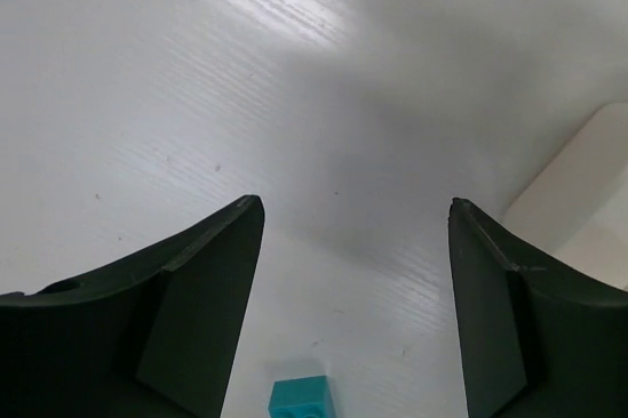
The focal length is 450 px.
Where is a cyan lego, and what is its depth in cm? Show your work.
Location: (301, 402)
Edge pixels: (270, 402), (332, 402)
Size in the image = 332 - 270 = 62 px
Actual size: about 3.5 cm
Depth = focal length * actual size / size in the image = 450 * 3.5 / 62 = 25.4 cm
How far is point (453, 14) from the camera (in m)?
0.197
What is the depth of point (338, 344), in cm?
25.4
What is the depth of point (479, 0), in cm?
19.5
